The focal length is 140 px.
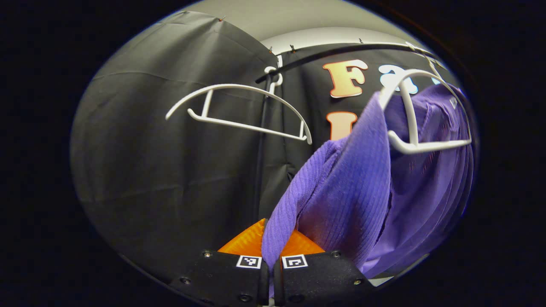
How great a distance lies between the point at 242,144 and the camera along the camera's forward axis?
22.66 inches

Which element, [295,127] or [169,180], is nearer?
[169,180]

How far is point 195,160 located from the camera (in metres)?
0.394

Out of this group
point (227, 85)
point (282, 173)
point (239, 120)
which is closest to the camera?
point (227, 85)

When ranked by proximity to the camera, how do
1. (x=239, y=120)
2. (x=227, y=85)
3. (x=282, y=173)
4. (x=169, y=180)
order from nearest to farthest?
(x=227, y=85), (x=169, y=180), (x=239, y=120), (x=282, y=173)

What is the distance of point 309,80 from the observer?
2.361ft

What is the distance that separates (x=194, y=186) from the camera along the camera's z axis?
1.258 ft

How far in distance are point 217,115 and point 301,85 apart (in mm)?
611

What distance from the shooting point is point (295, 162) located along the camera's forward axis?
822mm

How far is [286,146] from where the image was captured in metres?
0.860

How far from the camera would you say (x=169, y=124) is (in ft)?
1.030

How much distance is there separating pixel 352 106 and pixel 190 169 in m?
0.767

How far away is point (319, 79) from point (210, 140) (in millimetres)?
728

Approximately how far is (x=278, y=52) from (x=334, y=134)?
3.175 feet

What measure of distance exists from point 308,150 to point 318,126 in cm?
17.2

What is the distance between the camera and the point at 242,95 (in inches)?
22.74

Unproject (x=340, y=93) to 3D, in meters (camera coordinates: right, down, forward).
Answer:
(0.366, -0.383, 0.602)

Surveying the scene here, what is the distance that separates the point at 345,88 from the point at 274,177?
702 millimetres

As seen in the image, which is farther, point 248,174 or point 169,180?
point 248,174

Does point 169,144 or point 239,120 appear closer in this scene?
point 169,144

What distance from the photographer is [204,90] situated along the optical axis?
0.583 feet

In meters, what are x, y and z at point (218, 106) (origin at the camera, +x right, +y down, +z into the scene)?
(-0.210, -0.219, 0.470)

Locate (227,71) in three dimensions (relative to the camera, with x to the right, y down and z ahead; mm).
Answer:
(-205, -441, 489)
